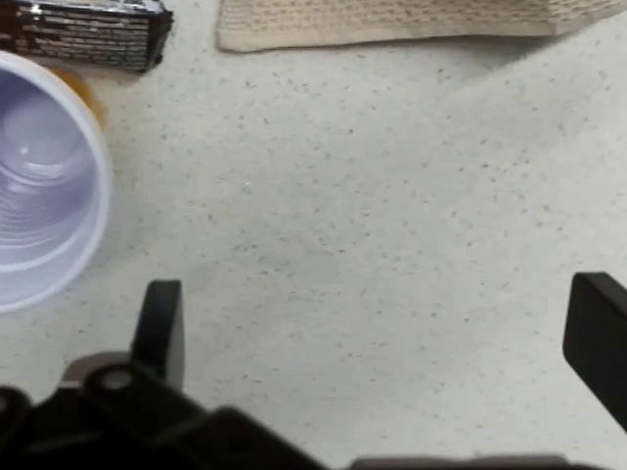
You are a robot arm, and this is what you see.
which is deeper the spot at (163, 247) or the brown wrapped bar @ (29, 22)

The spot at (163, 247)

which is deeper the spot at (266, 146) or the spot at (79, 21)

The spot at (266, 146)

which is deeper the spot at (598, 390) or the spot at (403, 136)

The spot at (403, 136)

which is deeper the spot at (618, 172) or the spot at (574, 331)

The spot at (618, 172)

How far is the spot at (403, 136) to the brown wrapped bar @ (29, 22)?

19.6 cm

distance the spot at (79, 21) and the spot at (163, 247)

12.6 cm

